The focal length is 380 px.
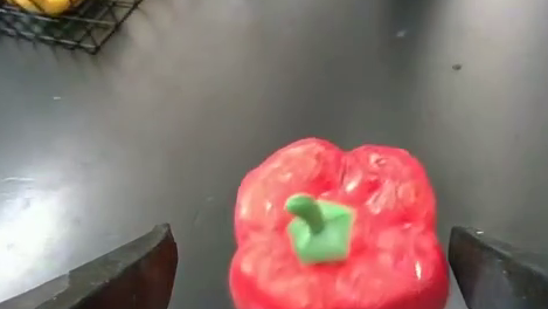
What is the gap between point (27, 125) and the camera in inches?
10.35

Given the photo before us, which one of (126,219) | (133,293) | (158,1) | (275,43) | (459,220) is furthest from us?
(158,1)

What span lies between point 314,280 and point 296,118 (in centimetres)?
12.9

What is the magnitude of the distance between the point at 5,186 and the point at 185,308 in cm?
15.2

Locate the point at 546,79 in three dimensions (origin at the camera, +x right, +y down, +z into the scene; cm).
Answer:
(14.1, -3.9, 19.4)

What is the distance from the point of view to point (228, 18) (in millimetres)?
284

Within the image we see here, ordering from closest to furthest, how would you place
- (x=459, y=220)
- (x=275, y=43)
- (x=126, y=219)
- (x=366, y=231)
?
(x=366, y=231) < (x=459, y=220) < (x=126, y=219) < (x=275, y=43)

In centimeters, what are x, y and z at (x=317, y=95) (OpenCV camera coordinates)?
(2.5, -3.4, 22.0)

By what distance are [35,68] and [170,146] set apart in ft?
0.535

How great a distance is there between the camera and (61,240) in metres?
0.201

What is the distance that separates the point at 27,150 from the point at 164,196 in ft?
0.376

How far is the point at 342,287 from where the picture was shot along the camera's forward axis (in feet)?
0.307

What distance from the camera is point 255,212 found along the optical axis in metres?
0.112

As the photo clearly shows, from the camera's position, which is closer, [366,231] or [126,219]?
[366,231]

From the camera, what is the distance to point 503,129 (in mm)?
182

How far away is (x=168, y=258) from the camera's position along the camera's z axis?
0.099 metres

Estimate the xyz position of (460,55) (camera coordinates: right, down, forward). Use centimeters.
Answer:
(10.6, -5.6, 21.5)

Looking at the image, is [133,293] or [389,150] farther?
[389,150]

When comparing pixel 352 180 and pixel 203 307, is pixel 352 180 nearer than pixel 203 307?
Yes

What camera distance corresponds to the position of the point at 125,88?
0.263m

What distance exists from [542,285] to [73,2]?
0.387 metres

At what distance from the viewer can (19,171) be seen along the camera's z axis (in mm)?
238

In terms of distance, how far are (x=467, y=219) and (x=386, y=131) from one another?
2.33 inches
